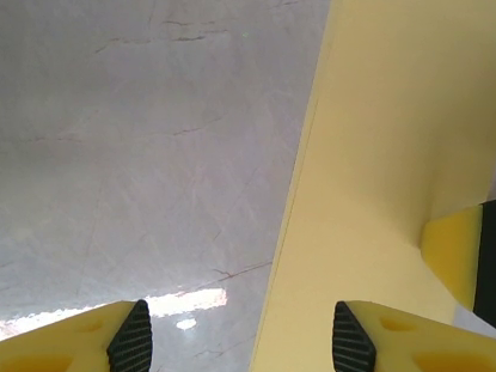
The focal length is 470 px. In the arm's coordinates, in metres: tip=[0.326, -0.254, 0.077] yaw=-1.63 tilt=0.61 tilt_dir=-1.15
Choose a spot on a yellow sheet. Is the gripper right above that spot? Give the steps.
Yellow sheet: at (423, 50)
Going straight down, the gripper lands at: (138, 235)
Offset right in the image ≈ 0.119 m
Offset up in the image ≈ 0.054 m
Image right, in the arm's axes = (cos(yaw), sin(yaw)) = (cos(-1.63), sin(-1.63)) = (-0.059, -0.998)
Image up, in the arm's axes = (-sin(yaw), cos(yaw)) = (0.998, -0.059)
Move = offset right × image right + offset up × image up = 0.119 × (-0.059, -0.998) + 0.054 × (0.998, -0.059) = (0.047, -0.122) m
Target = tip + move = (0.326, -0.254) + (0.047, -0.122) = (0.373, -0.376) m
Distance to move = √(0.047² + (-0.122)²) = 0.131 m
Lined up (within 0.02 m)? 0.131 ≥ 0.02, so no
